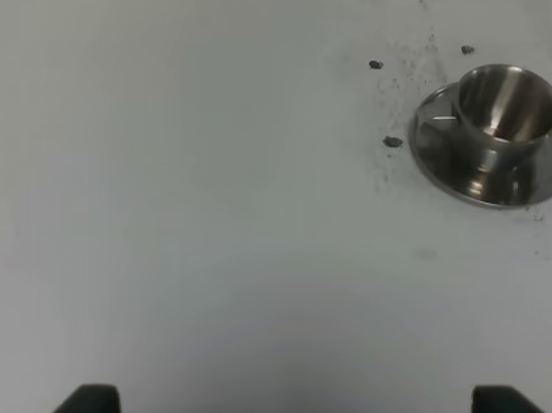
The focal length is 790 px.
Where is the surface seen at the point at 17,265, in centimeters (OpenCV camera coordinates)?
(-12.8, 3.0, 39.5)

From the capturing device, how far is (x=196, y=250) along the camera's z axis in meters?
0.408

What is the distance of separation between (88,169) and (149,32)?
118mm

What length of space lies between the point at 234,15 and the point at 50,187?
6.99 inches

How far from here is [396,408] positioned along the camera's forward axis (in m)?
0.360

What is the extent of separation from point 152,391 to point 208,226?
96mm

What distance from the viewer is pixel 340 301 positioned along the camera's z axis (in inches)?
15.53

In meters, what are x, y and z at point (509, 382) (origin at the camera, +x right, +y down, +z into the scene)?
(0.109, 0.082, 0.371)

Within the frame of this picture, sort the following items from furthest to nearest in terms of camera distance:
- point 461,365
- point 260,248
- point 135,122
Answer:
point 135,122
point 260,248
point 461,365

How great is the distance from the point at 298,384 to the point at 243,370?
0.026 meters

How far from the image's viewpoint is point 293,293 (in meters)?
0.396

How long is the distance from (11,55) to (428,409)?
1.055 ft

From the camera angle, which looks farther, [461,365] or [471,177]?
[471,177]

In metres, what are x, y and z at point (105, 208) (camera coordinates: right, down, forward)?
(-0.090, 0.001, 0.421)

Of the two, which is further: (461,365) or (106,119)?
(106,119)

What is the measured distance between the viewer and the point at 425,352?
0.379 meters

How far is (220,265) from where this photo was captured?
0.403m

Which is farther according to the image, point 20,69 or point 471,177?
point 20,69

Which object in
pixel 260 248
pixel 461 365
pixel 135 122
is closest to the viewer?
pixel 461 365

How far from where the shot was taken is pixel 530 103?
0.442 m

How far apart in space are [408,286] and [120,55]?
23.0cm

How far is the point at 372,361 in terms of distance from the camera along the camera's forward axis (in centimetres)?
37.4

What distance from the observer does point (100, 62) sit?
48.9cm
